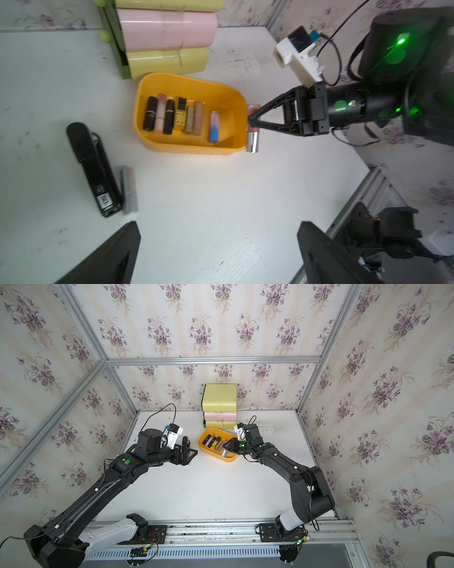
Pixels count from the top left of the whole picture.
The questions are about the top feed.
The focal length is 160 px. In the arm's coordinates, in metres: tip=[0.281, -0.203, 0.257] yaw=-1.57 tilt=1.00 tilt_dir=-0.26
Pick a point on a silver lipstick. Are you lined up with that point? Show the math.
Silver lipstick: pixel (128, 190)
Where the gripper would land if it went straight down: (175, 229)
Gap right in the image ≈ -0.090 m
Gap up in the image ≈ 0.055 m
Image right, in the arm's axes = (cos(yaw), sin(yaw)) = (cos(-1.57), sin(-1.57)) = (0.001, -1.000)
Image up, in the arm's axes = (-sin(yaw), cos(yaw)) = (1.000, 0.001)
Move = gap right * image right + gap up * image up = -0.090 * (0.001, -1.000) + 0.055 * (1.000, 0.001) = (0.055, 0.090) m
Goal = tip + move = (0.281, -0.203) + (0.055, 0.090) = (0.336, -0.113) m
Distance to move = sqrt(0.055^2 + 0.090^2) = 0.105 m
Lined up (within 0.02 m)? 0.105 >= 0.02, so no
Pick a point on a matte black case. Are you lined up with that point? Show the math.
Matte black case: pixel (93, 169)
Where the gripper would land if it went straight down: (175, 229)
Gap right in the image ≈ -0.141 m
Gap up in the image ≈ 0.077 m
Image right, in the arm's axes = (cos(yaw), sin(yaw)) = (cos(-1.57), sin(-1.57)) = (0.001, -1.000)
Image up, in the arm's axes = (-sin(yaw), cos(yaw)) = (1.000, 0.001)
Move = gap right * image right + gap up * image up = -0.141 * (0.001, -1.000) + 0.077 * (1.000, 0.001) = (0.077, 0.141) m
Goal = tip + move = (0.281, -0.203) + (0.077, 0.141) = (0.358, -0.062) m
Distance to move = sqrt(0.077^2 + 0.141^2) = 0.161 m
Lined up (within 0.02 m)? 0.161 >= 0.02, so no
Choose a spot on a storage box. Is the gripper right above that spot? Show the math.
Storage box: pixel (186, 148)
Where the gripper would land if it went straight down: (175, 229)
Gap right in the image ≈ -0.005 m (measured parallel to the ground, though from here the point appears right of the landing spot)
Gap up in the image ≈ 0.127 m
Image right, in the arm's axes = (cos(yaw), sin(yaw)) = (cos(-1.57), sin(-1.57)) = (0.001, -1.000)
Image up, in the arm's axes = (-sin(yaw), cos(yaw)) = (1.000, 0.001)
Move = gap right * image right + gap up * image up = -0.005 * (0.001, -1.000) + 0.127 * (1.000, 0.001) = (0.127, 0.005) m
Goal = tip + move = (0.281, -0.203) + (0.127, 0.005) = (0.408, -0.198) m
Distance to move = sqrt(0.127^2 + 0.005^2) = 0.127 m
Lined up (within 0.02 m)? 0.127 >= 0.02, so no
